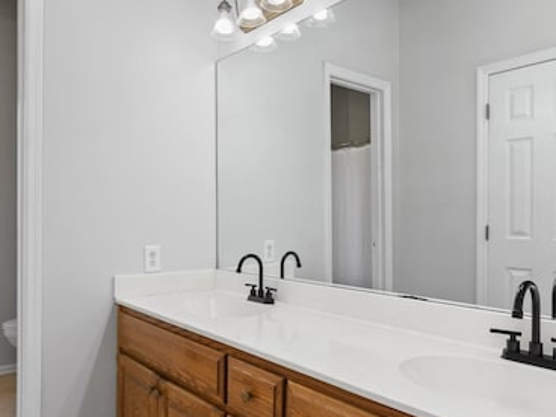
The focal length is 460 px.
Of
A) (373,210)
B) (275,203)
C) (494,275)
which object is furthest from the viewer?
(275,203)

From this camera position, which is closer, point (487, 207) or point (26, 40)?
point (487, 207)

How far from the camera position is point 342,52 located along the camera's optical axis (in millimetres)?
1860

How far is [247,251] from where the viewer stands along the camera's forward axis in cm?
229

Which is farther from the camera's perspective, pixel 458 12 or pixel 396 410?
pixel 458 12

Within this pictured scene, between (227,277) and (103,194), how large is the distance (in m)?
0.74

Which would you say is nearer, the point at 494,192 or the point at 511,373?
the point at 511,373

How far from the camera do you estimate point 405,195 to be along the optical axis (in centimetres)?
169

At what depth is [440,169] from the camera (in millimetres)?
1598

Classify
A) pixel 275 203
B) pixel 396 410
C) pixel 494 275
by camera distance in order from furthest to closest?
1. pixel 275 203
2. pixel 494 275
3. pixel 396 410

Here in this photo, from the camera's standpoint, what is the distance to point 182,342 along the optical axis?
1596 millimetres

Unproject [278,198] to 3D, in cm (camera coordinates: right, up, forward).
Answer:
(0, 5, 217)

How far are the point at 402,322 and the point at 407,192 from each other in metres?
0.45

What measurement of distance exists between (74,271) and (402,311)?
134 cm

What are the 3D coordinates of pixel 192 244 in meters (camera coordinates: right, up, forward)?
(-0.44, -0.18, 2.34)

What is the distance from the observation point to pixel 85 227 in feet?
6.46

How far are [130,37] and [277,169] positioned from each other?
93cm

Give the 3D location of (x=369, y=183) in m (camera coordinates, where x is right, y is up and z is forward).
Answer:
(0.34, 0.10, 1.81)

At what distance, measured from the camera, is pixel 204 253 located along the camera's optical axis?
2386mm

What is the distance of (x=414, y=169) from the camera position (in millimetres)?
1668

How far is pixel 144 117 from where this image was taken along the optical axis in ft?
7.05

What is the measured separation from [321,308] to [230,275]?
60 centimetres

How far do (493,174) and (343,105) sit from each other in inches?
25.2
